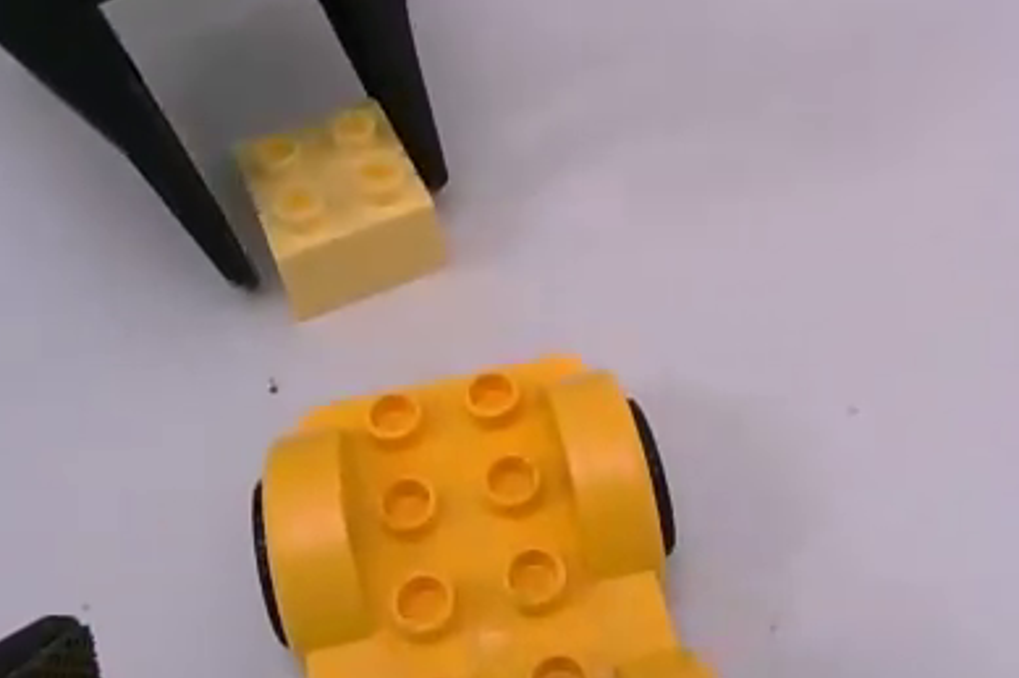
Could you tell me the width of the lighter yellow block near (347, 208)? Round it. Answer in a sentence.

A gripper closing on the lighter yellow block near (347, 208) needs an opening of about 3 cm.

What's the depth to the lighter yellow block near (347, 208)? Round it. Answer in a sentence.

The lighter yellow block near (347, 208) sits 20 cm from the camera.

